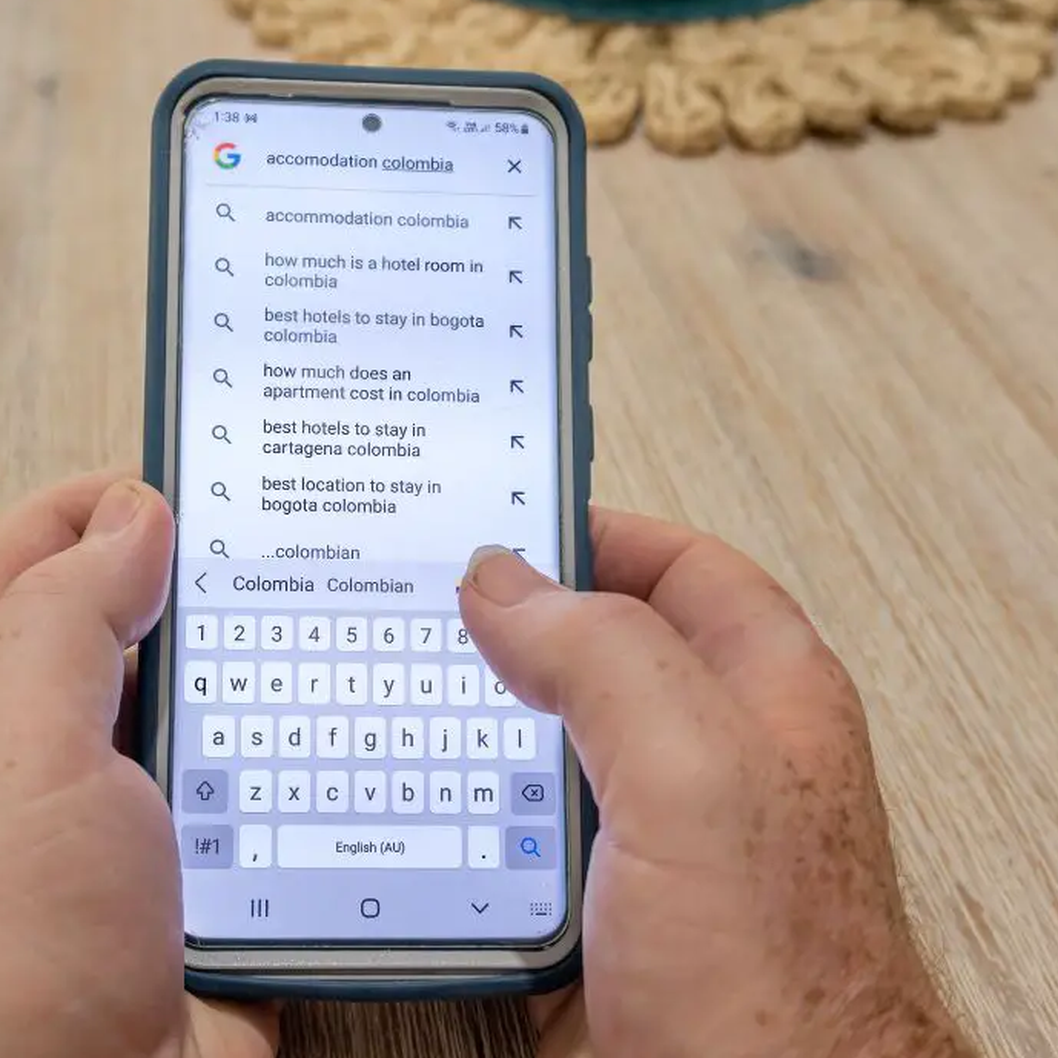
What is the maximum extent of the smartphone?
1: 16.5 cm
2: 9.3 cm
1
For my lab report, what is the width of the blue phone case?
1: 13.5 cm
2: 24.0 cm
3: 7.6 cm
3
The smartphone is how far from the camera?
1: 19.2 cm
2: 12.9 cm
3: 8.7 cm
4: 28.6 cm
4
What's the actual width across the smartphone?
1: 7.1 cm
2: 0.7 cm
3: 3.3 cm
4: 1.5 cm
1
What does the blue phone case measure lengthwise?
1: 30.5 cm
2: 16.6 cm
2
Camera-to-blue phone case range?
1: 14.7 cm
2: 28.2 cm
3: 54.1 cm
2
